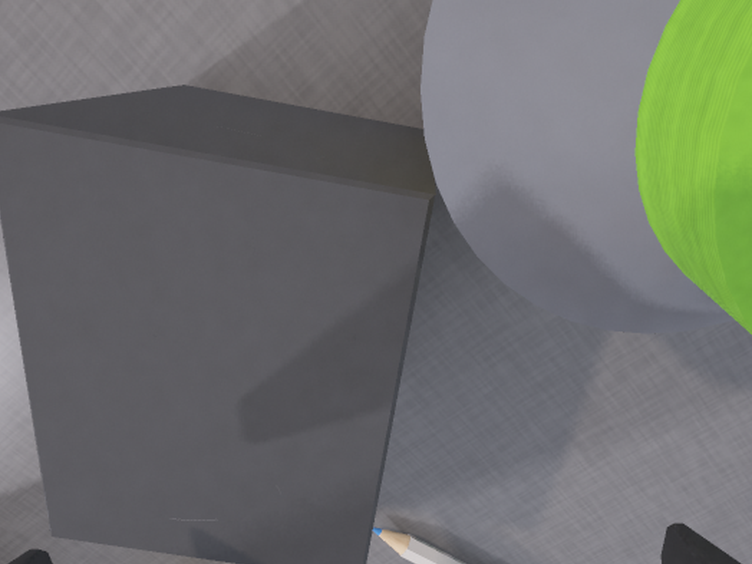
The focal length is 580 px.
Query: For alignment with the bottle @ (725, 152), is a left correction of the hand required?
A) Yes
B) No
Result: B) No
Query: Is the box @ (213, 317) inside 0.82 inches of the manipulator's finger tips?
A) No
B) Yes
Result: A) No
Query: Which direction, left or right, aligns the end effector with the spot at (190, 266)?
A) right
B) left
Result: B) left
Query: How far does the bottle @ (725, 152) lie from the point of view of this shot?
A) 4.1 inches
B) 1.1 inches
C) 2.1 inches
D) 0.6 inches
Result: B) 1.1 inches
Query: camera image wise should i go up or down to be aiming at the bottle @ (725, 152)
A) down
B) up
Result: B) up
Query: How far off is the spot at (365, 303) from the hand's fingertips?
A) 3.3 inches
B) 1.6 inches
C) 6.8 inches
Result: B) 1.6 inches
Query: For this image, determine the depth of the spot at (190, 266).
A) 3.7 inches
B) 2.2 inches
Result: A) 3.7 inches
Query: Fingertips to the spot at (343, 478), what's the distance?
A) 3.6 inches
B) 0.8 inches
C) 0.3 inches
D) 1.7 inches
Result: B) 0.8 inches
